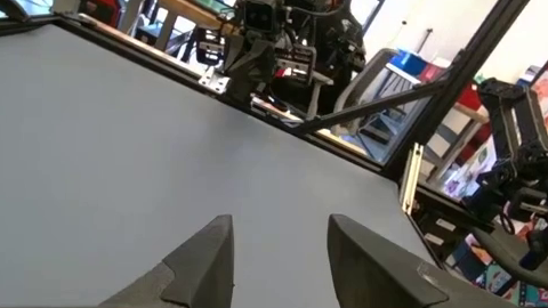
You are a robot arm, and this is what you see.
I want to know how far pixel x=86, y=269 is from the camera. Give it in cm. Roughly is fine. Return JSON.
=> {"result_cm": 27}
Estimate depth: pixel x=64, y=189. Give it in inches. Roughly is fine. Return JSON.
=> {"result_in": 13}
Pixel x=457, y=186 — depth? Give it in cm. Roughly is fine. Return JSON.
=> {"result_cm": 248}
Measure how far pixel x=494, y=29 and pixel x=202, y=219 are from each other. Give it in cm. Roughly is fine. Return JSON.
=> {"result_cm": 63}
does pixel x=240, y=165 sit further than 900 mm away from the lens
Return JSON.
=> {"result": false}
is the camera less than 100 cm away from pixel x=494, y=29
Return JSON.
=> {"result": true}
